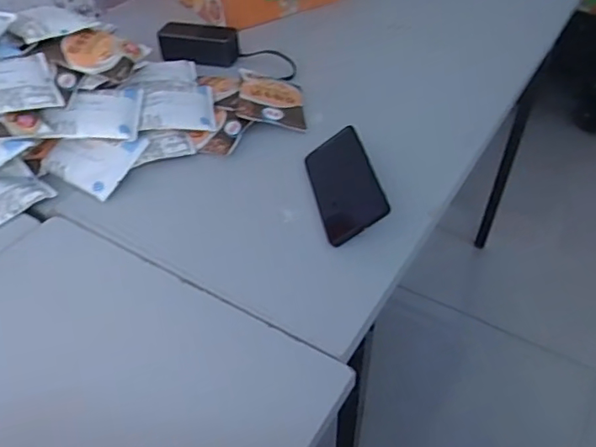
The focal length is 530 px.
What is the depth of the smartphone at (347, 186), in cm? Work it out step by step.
Edge pixels: (323, 142), (363, 231)
Real size across the line of sight ~ 11.5 cm
Size in the image = sqrt((363 - 323)**2 + (231 - 142)**2) = 98 px
Distance from the camera = focal length * real size / size in the image = 530 * 11.5 / 98 = 62.2 cm
